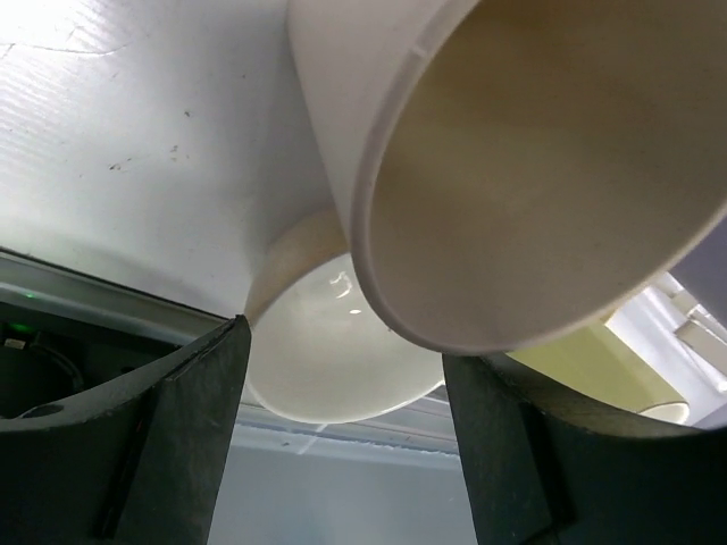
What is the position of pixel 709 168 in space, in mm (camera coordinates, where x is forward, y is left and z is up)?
(92, -73, 22)

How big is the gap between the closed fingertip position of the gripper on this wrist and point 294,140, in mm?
89

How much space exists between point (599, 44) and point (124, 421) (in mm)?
130

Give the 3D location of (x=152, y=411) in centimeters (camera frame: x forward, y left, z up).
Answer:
(8.3, 4.0, -2.6)

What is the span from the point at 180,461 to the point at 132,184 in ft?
0.418

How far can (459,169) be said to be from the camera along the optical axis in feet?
0.452

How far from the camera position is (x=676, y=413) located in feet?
0.720

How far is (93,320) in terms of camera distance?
8.51 inches

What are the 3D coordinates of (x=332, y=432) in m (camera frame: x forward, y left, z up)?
(0.351, 0.023, -0.124)

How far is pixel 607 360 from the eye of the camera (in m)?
0.225

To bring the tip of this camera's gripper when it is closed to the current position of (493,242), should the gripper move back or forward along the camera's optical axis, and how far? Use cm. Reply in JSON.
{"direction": "back", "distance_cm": 2.9}

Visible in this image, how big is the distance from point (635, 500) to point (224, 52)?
173mm

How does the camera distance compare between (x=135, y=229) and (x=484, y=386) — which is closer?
(x=484, y=386)

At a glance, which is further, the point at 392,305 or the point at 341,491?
the point at 341,491

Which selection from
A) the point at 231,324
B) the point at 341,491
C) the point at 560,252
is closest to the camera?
the point at 560,252

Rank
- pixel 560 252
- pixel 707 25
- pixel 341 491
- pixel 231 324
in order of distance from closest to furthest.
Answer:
pixel 707 25 → pixel 560 252 → pixel 231 324 → pixel 341 491

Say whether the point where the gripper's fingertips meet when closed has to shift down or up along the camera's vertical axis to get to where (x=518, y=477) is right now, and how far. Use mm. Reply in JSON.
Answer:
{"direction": "down", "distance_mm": 18}

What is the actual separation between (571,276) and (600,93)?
0.151ft

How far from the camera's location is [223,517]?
38.5cm

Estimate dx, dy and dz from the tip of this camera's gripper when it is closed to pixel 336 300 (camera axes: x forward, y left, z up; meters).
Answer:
(0.105, 0.008, 0.003)

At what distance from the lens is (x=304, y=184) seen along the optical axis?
205 mm

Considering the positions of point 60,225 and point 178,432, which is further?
point 60,225

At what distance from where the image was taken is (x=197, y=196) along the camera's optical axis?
0.632 feet

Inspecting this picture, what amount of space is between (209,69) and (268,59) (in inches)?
0.87

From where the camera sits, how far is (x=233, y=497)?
0.369 meters

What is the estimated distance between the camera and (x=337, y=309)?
0.846 ft

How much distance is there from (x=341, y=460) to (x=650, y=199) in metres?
0.345
